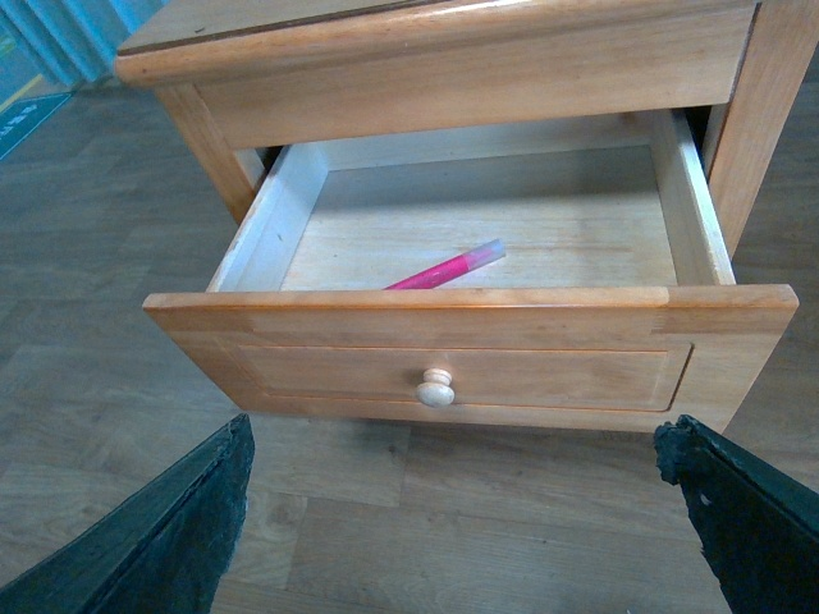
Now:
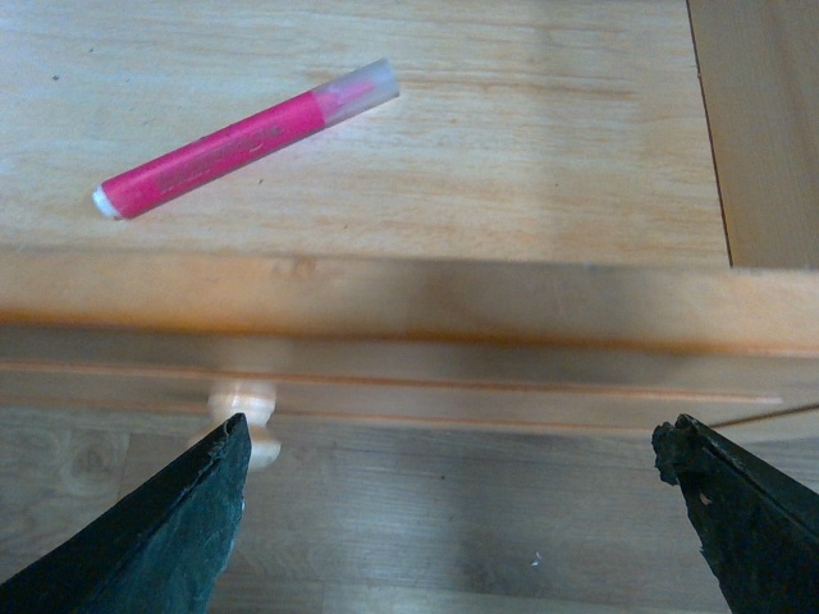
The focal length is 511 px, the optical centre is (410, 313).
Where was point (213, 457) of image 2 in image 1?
on the gripper
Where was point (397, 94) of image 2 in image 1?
[504, 255]
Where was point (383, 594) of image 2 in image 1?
out of view
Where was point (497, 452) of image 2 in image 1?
[589, 523]
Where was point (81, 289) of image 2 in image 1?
[412, 299]
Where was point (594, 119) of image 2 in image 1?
[610, 262]
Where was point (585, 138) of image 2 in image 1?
[605, 271]
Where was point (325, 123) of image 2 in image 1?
[469, 269]
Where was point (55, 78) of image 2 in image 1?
[335, 256]
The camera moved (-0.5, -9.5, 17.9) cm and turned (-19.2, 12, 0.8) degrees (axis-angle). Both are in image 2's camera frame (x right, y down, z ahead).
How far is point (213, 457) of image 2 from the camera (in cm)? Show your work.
Same point in image 1: it moves with the camera, so can't triangulate
Estimated depth ≈ 8.3 cm
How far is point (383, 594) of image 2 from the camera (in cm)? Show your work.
Same point in image 1: out of view, so can't triangulate
Estimated depth ≈ 42.3 cm
